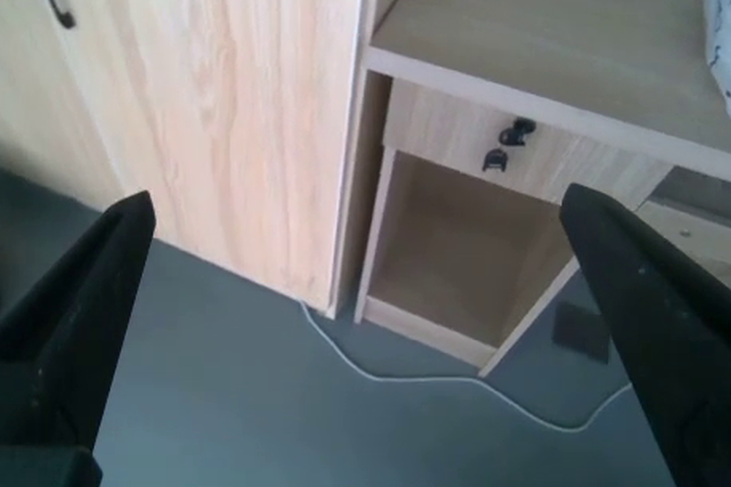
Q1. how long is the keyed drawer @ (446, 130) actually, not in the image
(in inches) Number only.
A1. 11.2

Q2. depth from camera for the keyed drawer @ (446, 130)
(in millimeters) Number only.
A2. 588

